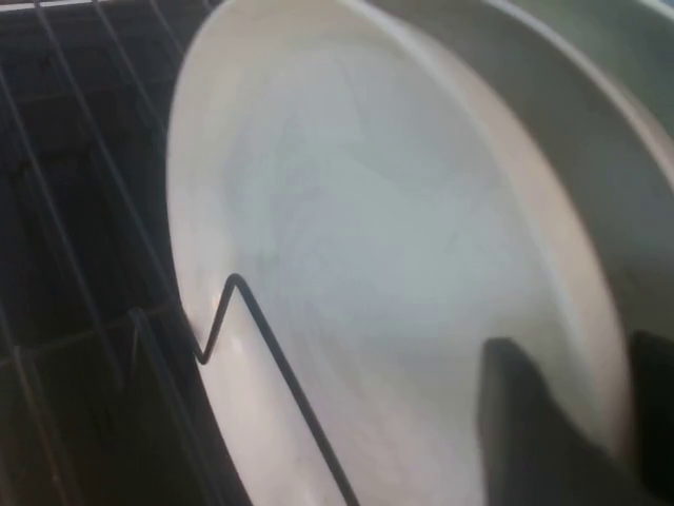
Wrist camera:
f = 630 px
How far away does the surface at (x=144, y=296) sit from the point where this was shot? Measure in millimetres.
approximately 270 mm
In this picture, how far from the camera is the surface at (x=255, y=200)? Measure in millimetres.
approximately 201 mm
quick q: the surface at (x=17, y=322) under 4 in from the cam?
nope
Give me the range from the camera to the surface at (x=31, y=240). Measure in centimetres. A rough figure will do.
approximately 27 cm
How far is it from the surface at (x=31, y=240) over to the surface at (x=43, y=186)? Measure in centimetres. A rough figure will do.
approximately 3 cm
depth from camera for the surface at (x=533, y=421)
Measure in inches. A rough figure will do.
approximately 3 in
